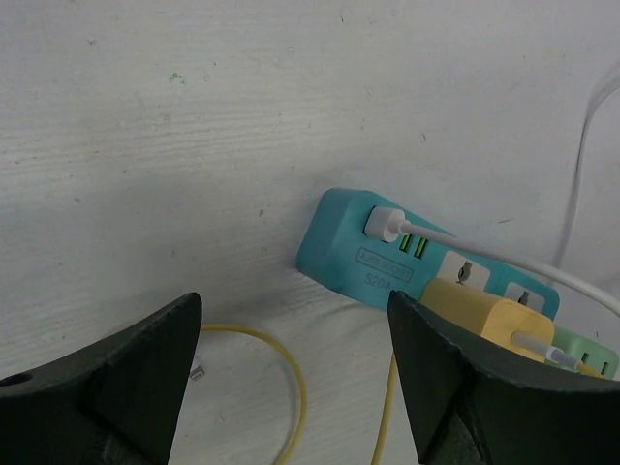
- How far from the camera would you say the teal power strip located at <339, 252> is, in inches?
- Maybe 7 inches.
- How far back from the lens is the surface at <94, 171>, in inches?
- Its depth is about 6 inches.
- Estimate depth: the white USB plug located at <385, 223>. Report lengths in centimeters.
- Depth: 16 centimeters.
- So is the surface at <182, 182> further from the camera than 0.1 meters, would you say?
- Yes
